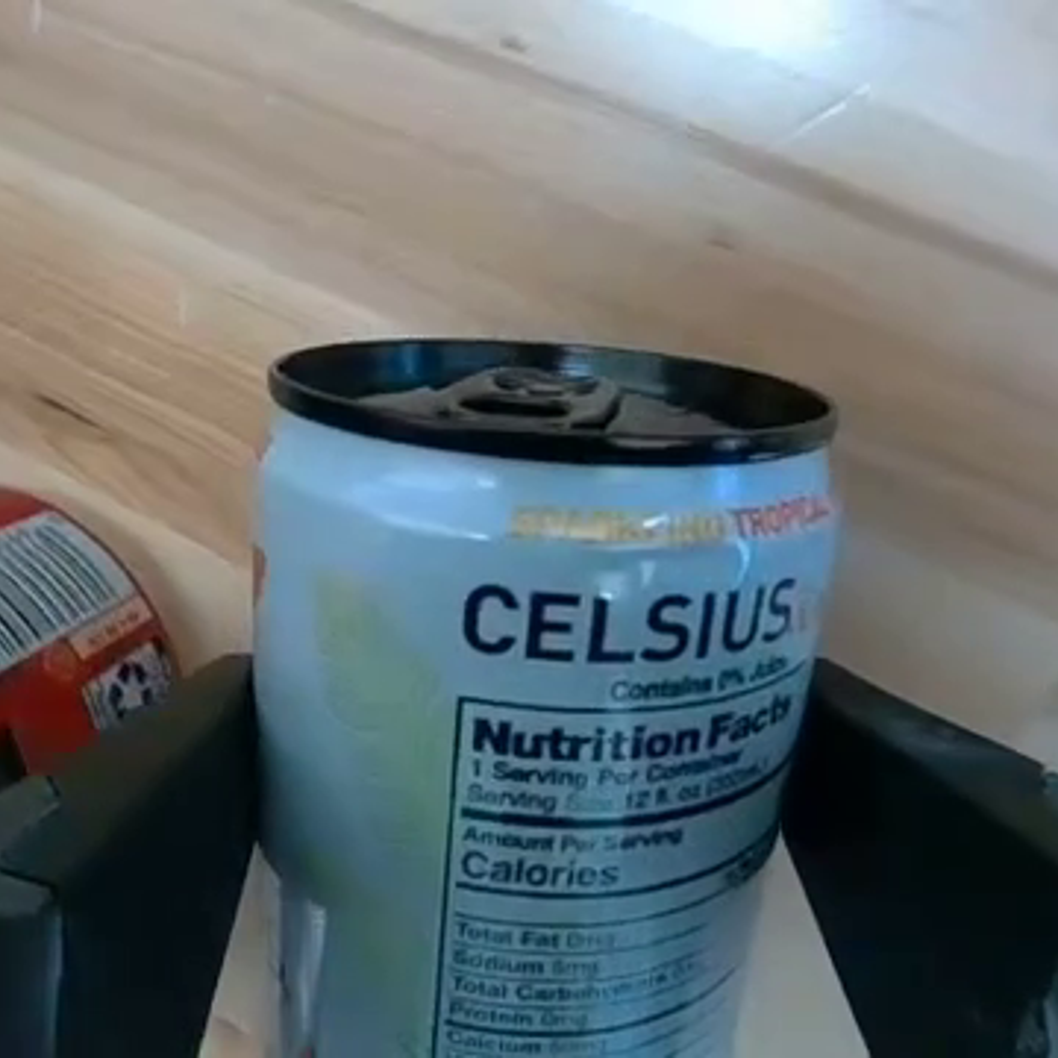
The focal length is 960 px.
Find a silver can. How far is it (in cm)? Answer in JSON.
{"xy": [539, 733], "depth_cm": 7.6}
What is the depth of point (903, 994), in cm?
7.8
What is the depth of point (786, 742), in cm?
8.6
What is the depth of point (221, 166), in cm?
10.9
